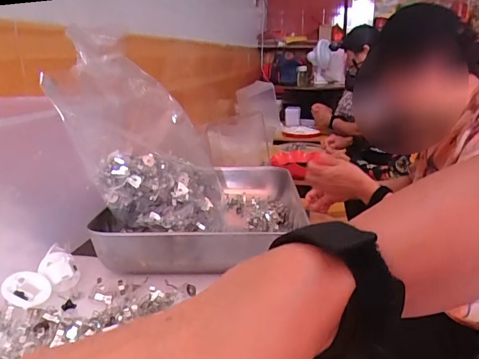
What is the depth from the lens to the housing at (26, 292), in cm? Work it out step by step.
Edges: (0, 289), (52, 289)
True size across the view ≈ 4.0 cm
Apparent size = 52 - 0 = 52 px
Focal length ≈ 410 px
Depth = focal length * true size / apparent size = 410 * 4.0 / 52 = 31.5 cm
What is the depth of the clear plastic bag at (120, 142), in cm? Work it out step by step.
Edges: (70, 27), (187, 231)
True size across the view ≈ 23.4 cm
Apparent size = sqrt((187 - 70)^2 + (231 - 27)^2) = 235 px
Depth = focal length * true size / apparent size = 410 * 23.4 / 235 = 40.8 cm
